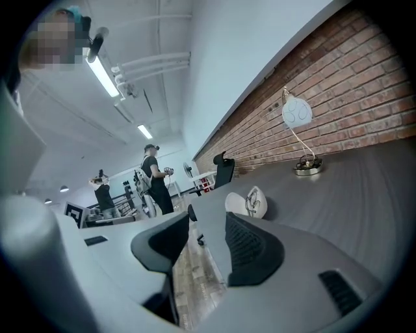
**Question:** How far off is the spot at pixel [200, 241] from whoever took this picture in meters? No need to be exact.
**Answer:** 1.1 meters

**Question:** Give me the range from the camera to the spot at pixel [275, 104]. I need it in meters. No need to be exact.
**Answer:** 0.6 meters

**Question:** I want to know how far the spot at pixel [194, 121] is from the camera. I need it in meters. No need to be exact.
**Answer:** 2.3 meters

**Question:** At what distance from the camera does the spot at pixel [209, 159] appear in meters? No need to be exact.
**Answer:** 2.6 meters

**Question:** For this image, determine the depth of the spot at pixel [275, 163]. I need it in meters. No need to be exact.
**Answer:** 0.8 meters

**Question:** If you stretched a string from the spot at pixel [194, 121] straight to the spot at pixel [200, 241], how long would it be in meters? No need to be exact.
**Answer:** 2.4 meters

